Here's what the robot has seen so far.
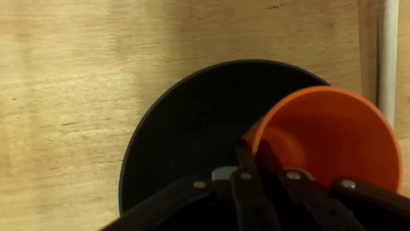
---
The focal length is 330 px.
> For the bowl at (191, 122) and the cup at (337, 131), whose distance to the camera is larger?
The bowl
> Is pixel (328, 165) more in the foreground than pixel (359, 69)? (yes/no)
Yes
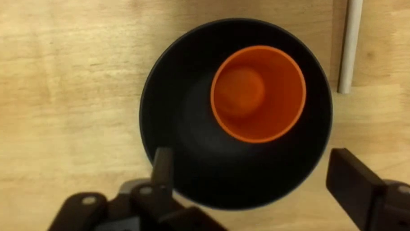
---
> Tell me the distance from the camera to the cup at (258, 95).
Roughly 34.3 cm
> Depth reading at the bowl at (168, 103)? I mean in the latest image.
Roughly 33.8 cm
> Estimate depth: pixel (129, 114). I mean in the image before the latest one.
Roughly 27.6 cm
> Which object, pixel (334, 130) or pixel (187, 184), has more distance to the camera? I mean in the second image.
Pixel (334, 130)
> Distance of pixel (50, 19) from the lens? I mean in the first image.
Roughly 27.4 cm
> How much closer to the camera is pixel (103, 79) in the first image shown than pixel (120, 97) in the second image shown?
7.8 cm
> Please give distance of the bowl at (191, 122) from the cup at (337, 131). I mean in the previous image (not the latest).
Roughly 10.1 cm
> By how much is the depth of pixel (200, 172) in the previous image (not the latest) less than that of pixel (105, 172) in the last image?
10.3 cm
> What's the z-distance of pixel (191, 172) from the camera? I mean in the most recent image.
Roughly 33.8 cm
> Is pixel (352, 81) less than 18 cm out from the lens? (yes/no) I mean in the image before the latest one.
No
